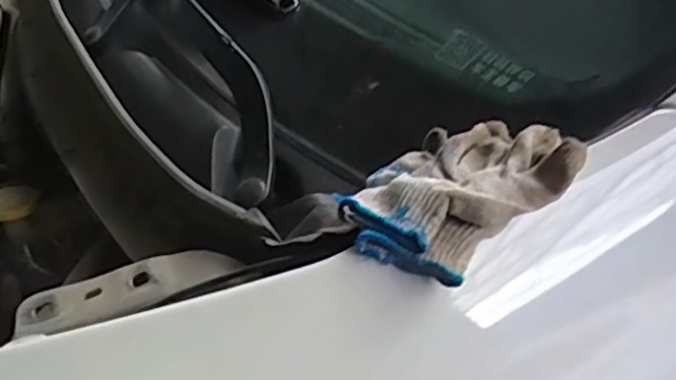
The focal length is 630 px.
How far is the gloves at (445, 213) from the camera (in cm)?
44.1
